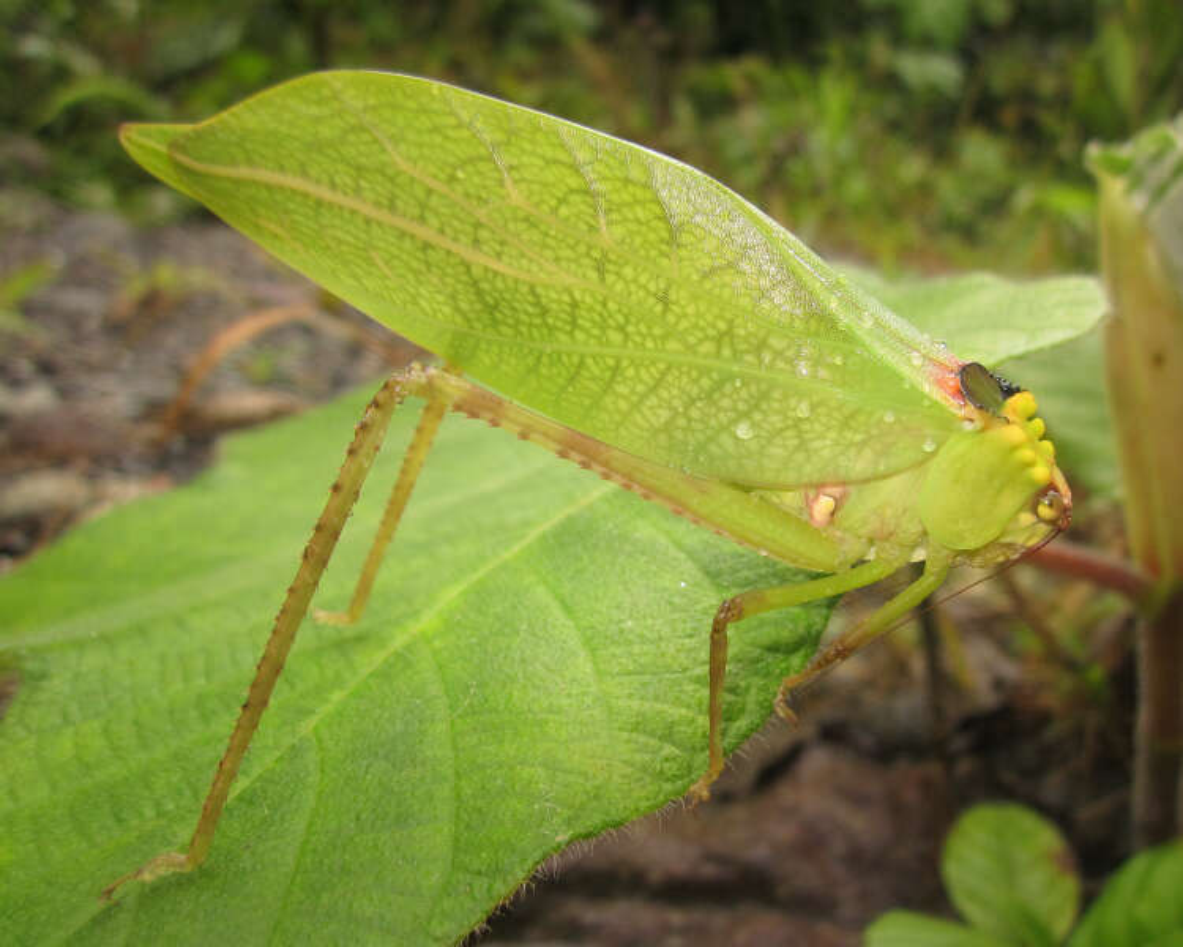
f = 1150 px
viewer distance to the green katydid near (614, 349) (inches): 4
